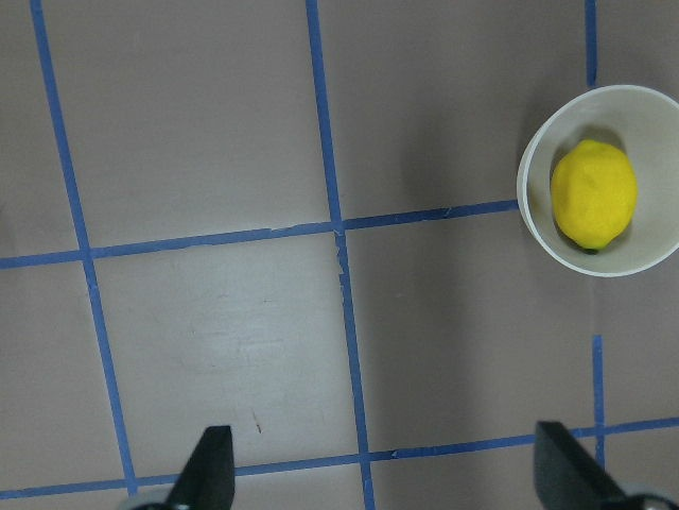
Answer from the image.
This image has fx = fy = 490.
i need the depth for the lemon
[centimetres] ~40.3 cm
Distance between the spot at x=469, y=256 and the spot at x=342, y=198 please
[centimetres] ~13.4 cm
